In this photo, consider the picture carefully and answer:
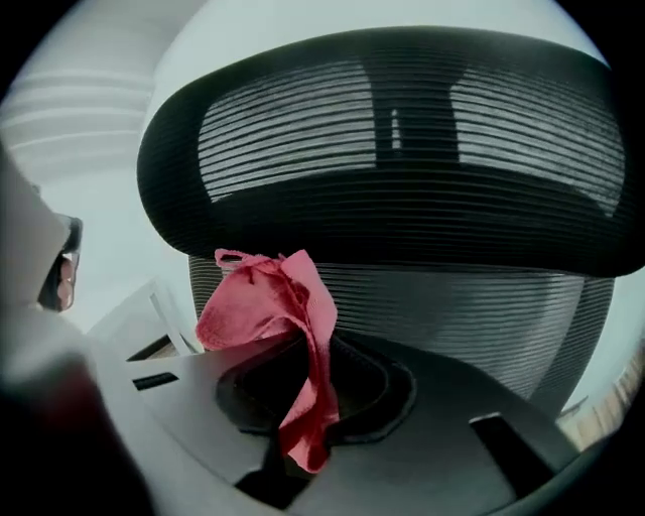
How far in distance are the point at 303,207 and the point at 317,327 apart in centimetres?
7.5

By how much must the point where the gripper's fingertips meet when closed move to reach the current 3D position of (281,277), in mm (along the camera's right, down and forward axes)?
(-23, -37, 2)

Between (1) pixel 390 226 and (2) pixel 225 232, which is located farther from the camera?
(2) pixel 225 232

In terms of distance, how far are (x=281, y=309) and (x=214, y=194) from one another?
8.9cm

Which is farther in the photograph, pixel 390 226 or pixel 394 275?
pixel 394 275

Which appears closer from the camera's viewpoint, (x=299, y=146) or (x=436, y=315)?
(x=299, y=146)

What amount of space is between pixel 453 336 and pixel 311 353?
104 millimetres

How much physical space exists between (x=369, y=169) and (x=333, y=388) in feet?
0.454

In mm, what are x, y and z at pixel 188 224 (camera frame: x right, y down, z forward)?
(-100, -24, 92)

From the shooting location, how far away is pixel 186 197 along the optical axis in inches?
3.02

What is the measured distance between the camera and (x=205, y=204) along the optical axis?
0.270 feet

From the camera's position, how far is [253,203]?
0.265 feet

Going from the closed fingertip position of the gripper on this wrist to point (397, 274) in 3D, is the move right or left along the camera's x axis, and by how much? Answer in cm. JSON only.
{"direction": "right", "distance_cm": 5.7}

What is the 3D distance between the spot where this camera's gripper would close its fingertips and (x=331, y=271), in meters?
0.044

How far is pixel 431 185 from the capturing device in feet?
0.186

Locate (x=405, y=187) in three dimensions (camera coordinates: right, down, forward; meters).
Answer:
(0.038, -0.031, 0.061)

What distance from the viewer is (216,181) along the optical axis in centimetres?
7.3

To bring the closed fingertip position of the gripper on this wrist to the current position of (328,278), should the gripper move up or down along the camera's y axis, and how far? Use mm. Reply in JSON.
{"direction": "up", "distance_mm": 36}

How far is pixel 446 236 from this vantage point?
0.069 m

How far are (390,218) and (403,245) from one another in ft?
0.063

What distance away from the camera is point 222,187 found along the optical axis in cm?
7.6

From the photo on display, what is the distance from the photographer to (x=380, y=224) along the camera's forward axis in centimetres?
7.6

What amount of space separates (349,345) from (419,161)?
3.98 inches

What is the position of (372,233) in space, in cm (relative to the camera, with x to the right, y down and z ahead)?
(2.7, -1.2, 8.0)

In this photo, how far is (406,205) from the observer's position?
6.6cm
